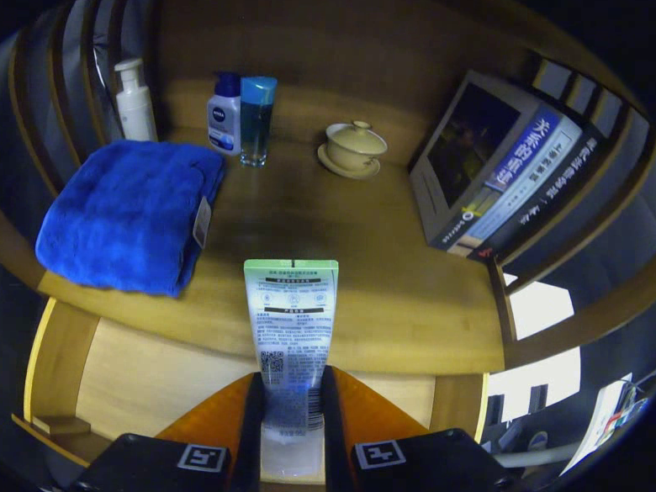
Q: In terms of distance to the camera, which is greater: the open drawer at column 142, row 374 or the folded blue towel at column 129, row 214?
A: The open drawer.
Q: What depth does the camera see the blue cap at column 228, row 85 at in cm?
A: ~27.1 cm.
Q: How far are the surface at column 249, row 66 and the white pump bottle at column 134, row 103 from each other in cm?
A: ~17.3 cm.
